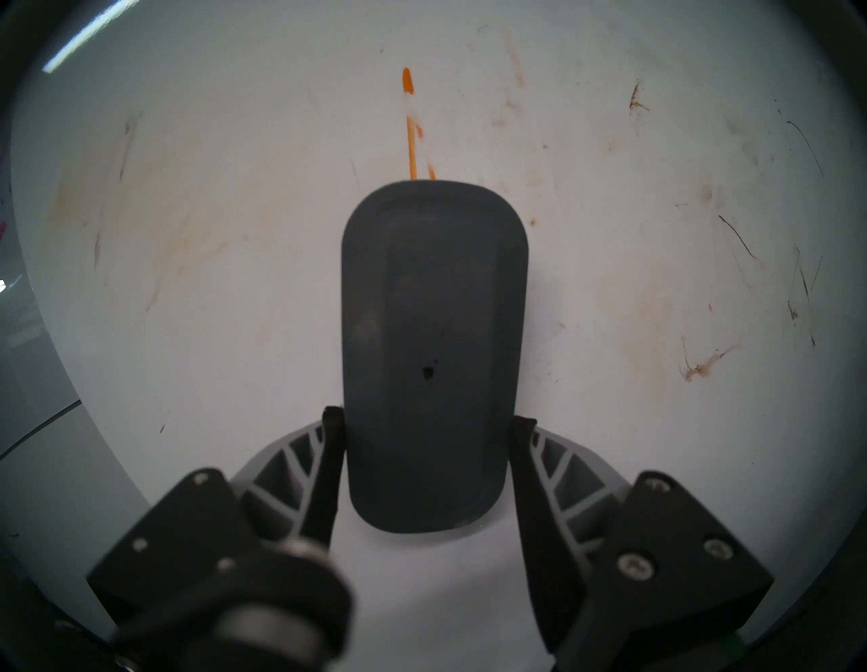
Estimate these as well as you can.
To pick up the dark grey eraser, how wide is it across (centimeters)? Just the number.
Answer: 6
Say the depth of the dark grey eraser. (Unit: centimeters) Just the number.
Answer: 10
